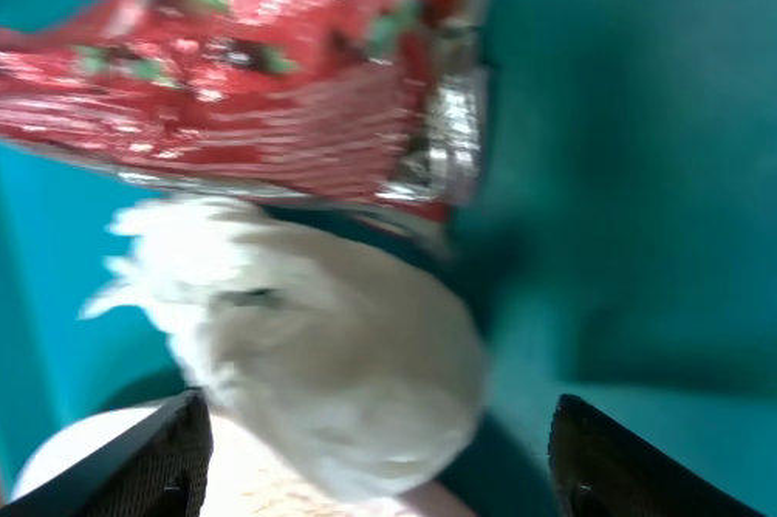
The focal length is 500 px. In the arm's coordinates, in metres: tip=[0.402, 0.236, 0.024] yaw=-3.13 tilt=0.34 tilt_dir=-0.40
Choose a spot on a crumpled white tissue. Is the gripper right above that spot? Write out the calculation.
Crumpled white tissue: pixel (321, 347)
Going straight down, the gripper lands at: (376, 420)
Gap right in the image: about -0.011 m
Gap up in the image: about 0.015 m
Image right, in the arm's axes = (cos(yaw), sin(yaw)) = (cos(-3.13), sin(-3.13)) = (-1.000, -0.012)
Image up, in the arm's axes = (-sin(yaw), cos(yaw)) = (0.012, -1.000)
Move = gap right * image right + gap up * image up = -0.011 * (-1.000, -0.012) + 0.015 * (0.012, -1.000) = (0.011, -0.015) m
Target = tip + move = (0.402, 0.236) + (0.011, -0.015) = (0.413, 0.221) m
Length of the move = sqrt(0.011^2 + (-0.015)^2) = 0.019 m
Lined up (within 0.02 m)? 0.019 < 0.02, so yes
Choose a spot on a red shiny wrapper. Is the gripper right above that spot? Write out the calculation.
Red shiny wrapper: pixel (229, 67)
Going straight down, the gripper lands at: (376, 420)
Gap right in the image: about -0.033 m
Gap up in the image: about 0.063 m
Image right, in the arm's axes = (cos(yaw), sin(yaw)) = (cos(-3.13), sin(-3.13)) = (-1.000, -0.012)
Image up, in the arm's axes = (-sin(yaw), cos(yaw)) = (0.012, -1.000)
Move = gap right * image right + gap up * image up = -0.033 * (-1.000, -0.012) + 0.063 * (0.012, -1.000) = (0.034, -0.063) m
Target = tip + move = (0.402, 0.236) + (0.034, -0.063) = (0.436, 0.173) m
Length of the move = sqrt(0.034^2 + (-0.063)^2) = 0.072 m
Lined up (within 0.02 m)? 0.072 >= 0.02, so no
